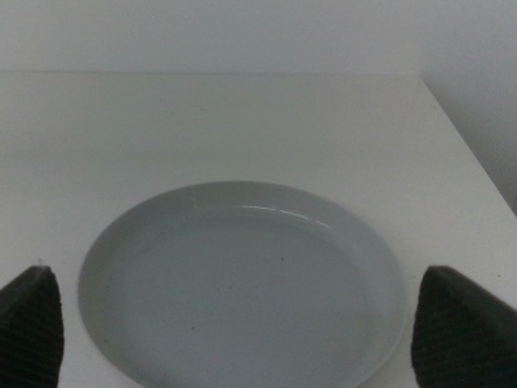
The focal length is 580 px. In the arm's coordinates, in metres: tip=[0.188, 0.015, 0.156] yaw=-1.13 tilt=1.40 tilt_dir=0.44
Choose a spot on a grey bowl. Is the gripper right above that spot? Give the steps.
Grey bowl: pixel (240, 272)
Going straight down, the gripper lands: below the image
Error right in the image ~ 0.017 m
Error up in the image ~ 0.190 m
Image right, in the arm's axes = (cos(yaw), sin(yaw)) = (cos(-1.13), sin(-1.13)) = (0.427, -0.904)
Image up, in the arm's axes = (-sin(yaw), cos(yaw)) = (0.904, 0.427)
Move = error right * image right + error up * image up = 0.017 * (0.427, -0.904) + 0.190 * (0.904, 0.427) = (0.179, 0.066) m
Target = tip + move = (0.188, 0.015) + (0.179, 0.066) = (0.367, 0.081) m
Distance to move = sqrt(0.179**2 + 0.066**2) = 0.191 m
Lined up (within 0.02 m)? 0.191 >= 0.02, so no
